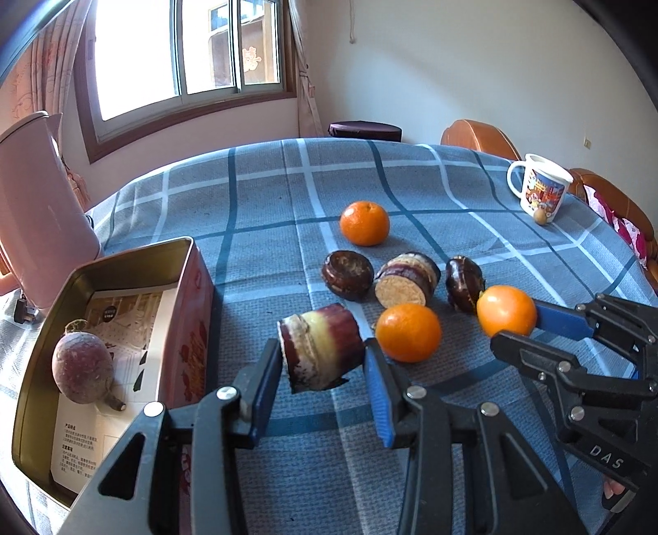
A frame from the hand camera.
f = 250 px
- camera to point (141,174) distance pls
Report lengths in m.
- 0.848 metres
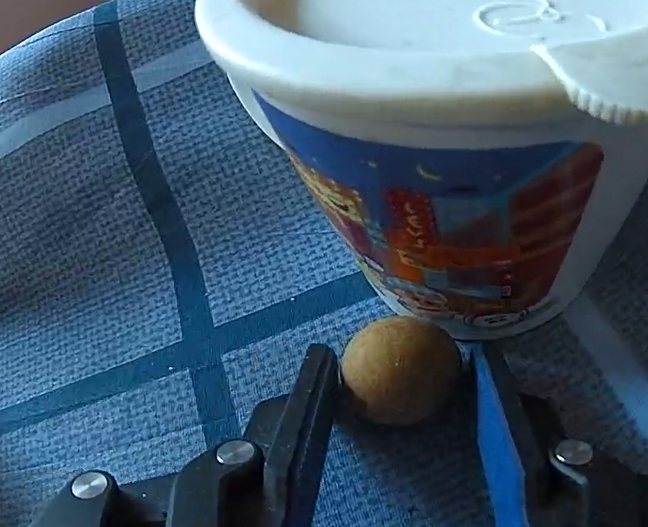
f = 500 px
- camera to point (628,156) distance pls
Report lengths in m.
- 0.062 metres
